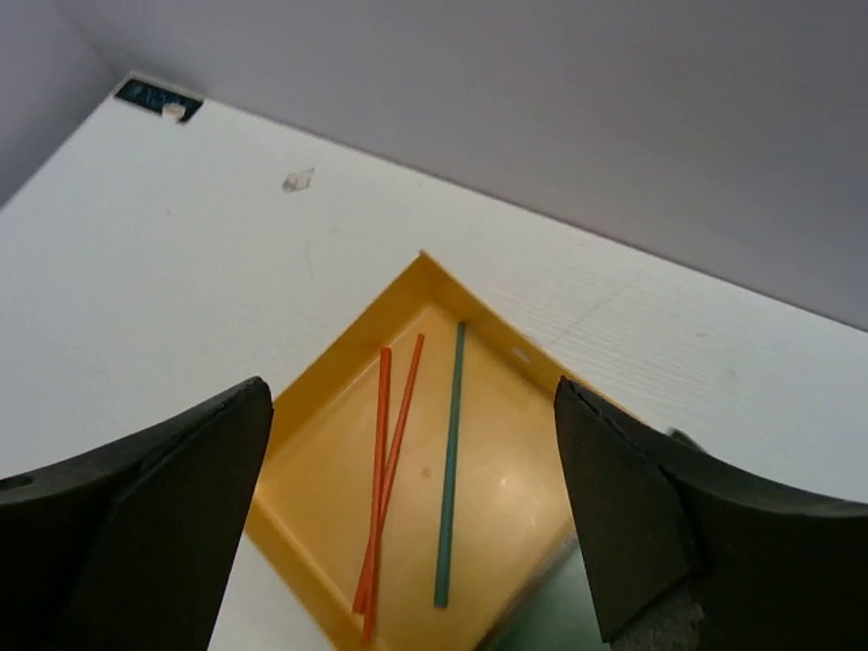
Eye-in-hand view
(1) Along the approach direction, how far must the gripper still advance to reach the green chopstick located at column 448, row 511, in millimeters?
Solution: 45
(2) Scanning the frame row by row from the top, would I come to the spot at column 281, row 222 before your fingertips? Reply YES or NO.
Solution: YES.
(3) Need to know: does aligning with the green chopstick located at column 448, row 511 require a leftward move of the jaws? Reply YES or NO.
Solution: NO.
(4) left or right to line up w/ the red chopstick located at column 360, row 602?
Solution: left
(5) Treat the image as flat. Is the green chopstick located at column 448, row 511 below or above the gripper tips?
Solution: Below.
